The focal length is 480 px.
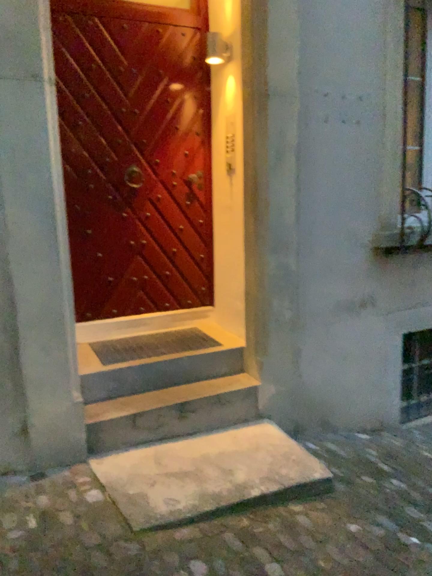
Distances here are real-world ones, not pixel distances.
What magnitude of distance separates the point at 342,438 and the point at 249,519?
1322mm

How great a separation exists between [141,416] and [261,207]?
4.56 ft

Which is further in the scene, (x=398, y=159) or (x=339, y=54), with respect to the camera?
(x=398, y=159)

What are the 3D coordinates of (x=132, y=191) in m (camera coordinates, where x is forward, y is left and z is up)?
(3.38, 0.58, 0.63)

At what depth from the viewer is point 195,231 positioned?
11.9 ft

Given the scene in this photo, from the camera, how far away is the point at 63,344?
2.38 m

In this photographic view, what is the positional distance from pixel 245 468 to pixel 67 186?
6.78 ft

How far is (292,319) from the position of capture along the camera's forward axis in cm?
306

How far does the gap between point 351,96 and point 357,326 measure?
1.50 meters

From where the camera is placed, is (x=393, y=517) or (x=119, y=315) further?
(x=119, y=315)

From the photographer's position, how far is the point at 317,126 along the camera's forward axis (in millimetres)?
2943

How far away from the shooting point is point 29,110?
220cm

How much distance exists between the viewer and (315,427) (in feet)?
10.6

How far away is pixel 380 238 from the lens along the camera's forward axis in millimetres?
3268

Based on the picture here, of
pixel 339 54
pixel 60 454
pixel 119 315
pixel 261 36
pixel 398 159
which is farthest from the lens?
pixel 119 315

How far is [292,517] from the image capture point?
7.21 ft

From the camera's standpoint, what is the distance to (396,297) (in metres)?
3.44

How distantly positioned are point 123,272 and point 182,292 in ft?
1.56

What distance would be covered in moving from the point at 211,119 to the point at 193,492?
2.41m

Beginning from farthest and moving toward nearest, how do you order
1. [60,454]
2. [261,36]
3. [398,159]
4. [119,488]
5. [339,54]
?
[398,159]
[339,54]
[261,36]
[60,454]
[119,488]

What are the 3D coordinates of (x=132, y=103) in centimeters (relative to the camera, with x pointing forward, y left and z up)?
(330, 56, 122)

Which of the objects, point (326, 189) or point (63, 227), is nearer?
point (63, 227)

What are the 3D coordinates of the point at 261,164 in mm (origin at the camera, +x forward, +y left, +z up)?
(2826, -269, 688)
